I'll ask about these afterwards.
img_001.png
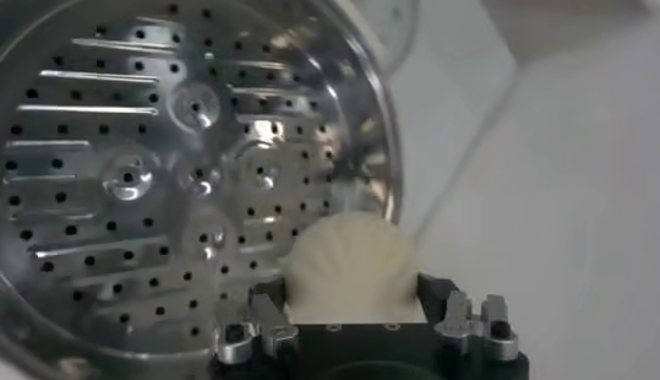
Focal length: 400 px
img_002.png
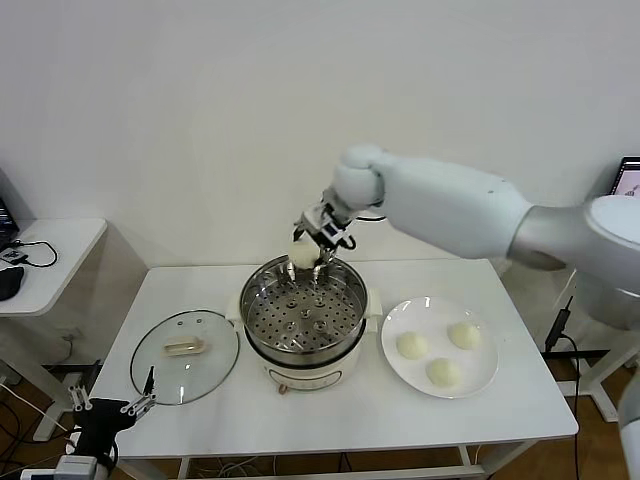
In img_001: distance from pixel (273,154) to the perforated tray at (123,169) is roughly 4.6 inches
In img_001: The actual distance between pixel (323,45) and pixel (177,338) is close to 10.3 inches.
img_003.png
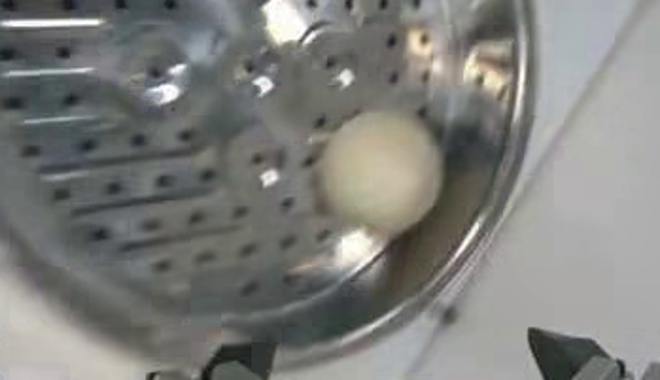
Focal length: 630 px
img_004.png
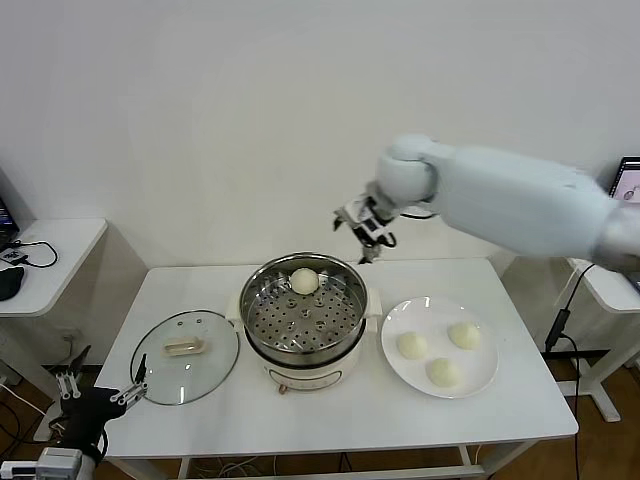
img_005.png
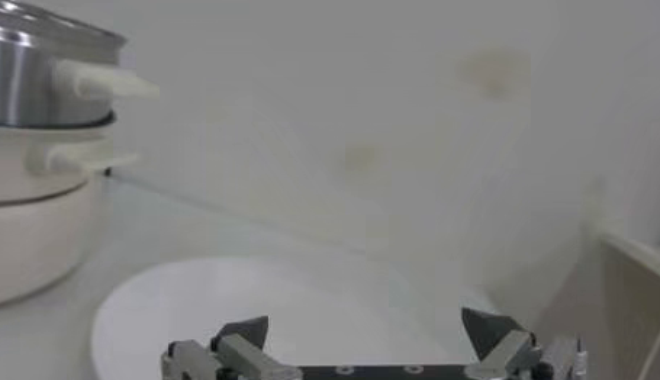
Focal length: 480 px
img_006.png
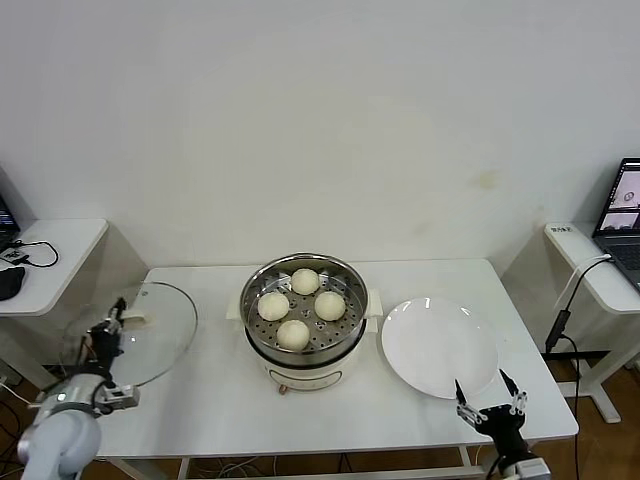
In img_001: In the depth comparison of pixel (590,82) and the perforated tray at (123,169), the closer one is the perforated tray at (123,169).
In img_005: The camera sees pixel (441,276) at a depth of 29.4 inches.
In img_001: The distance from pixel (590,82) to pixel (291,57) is 19.5 inches.
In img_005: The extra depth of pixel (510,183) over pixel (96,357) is 16.0 inches.
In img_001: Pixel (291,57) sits 14.1 inches from the camera.
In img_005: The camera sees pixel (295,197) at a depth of 29.0 inches.
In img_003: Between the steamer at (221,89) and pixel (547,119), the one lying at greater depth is pixel (547,119).
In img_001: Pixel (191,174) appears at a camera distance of 12.5 inches.
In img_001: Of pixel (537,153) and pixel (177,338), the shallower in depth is pixel (177,338).
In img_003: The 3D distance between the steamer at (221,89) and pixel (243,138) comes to 1.2 inches.
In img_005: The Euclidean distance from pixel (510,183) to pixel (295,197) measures 12.9 inches.
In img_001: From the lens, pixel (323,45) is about 13.1 inches away.
